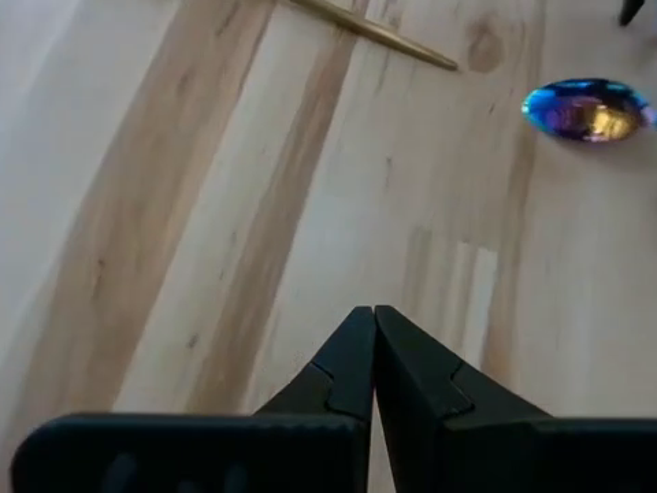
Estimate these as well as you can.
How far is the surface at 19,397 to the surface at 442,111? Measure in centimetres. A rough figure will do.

It comes to 21 centimetres.

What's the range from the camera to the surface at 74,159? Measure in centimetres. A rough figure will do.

The camera is 19 centimetres from the surface at 74,159.

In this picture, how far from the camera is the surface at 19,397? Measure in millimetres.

It's 158 millimetres away.

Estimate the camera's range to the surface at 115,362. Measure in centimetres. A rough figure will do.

It's roughly 16 centimetres from the lens.

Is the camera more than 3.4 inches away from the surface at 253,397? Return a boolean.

true

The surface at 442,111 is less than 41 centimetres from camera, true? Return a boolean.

true

